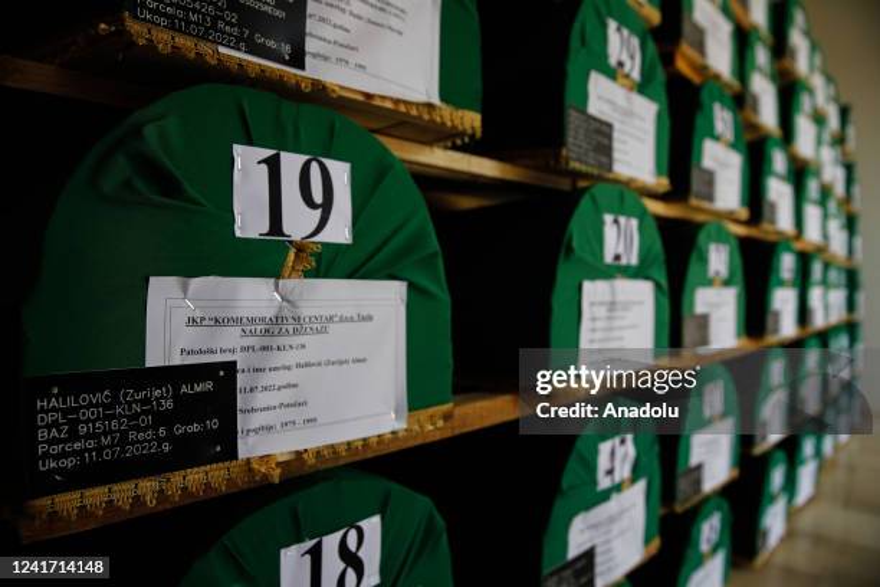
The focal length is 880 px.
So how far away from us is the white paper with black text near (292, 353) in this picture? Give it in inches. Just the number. 39.5
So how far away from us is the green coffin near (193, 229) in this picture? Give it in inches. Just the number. 35.8
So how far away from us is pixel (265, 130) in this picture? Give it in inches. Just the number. 38.4
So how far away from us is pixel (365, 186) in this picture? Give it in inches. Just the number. 42.7
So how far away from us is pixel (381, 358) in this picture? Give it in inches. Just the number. 43.6
